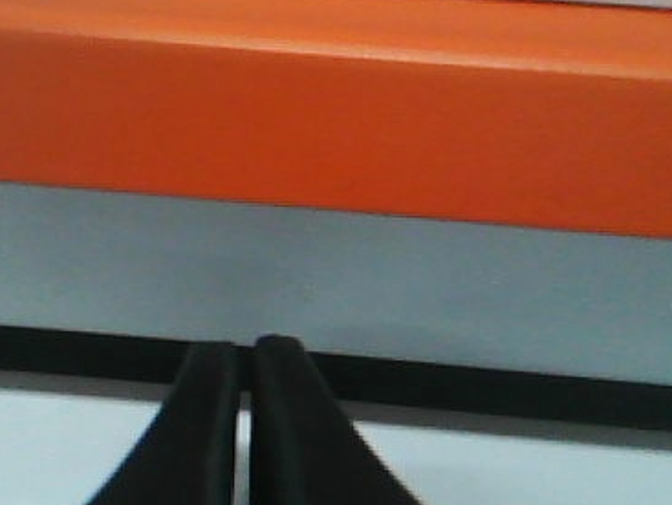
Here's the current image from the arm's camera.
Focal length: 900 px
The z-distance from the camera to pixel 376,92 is 4.7 inches.
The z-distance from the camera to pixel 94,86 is 4.7 inches.
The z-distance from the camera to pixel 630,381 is 6.9 inches.
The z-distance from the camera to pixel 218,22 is 4.7 inches.
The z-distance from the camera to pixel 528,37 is 4.9 inches.
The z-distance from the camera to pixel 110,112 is 4.8 inches.
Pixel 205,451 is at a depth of 3.3 inches.
